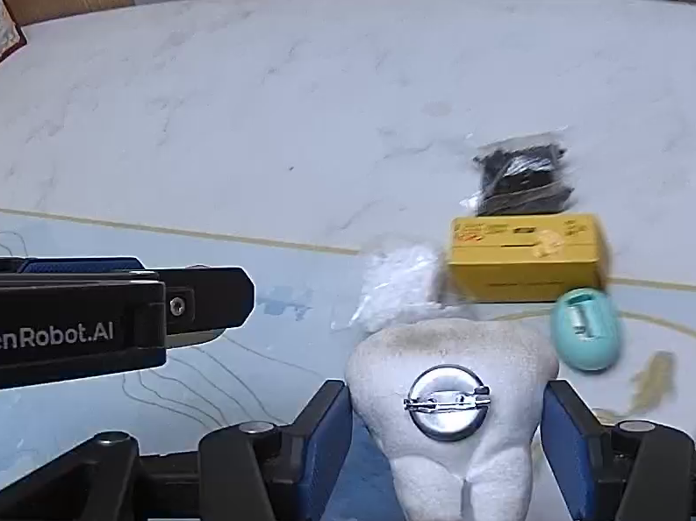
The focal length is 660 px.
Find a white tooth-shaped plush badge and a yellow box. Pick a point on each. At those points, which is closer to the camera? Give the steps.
White tooth-shaped plush badge: at (454, 440), depth ≈ 12.9 cm
Yellow box: at (503, 258), depth ≈ 30.4 cm
Compare the depths: 12.9 < 30.4
Closer: white tooth-shaped plush badge
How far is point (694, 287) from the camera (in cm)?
31.6
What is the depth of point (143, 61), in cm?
55.3
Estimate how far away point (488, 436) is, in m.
0.130
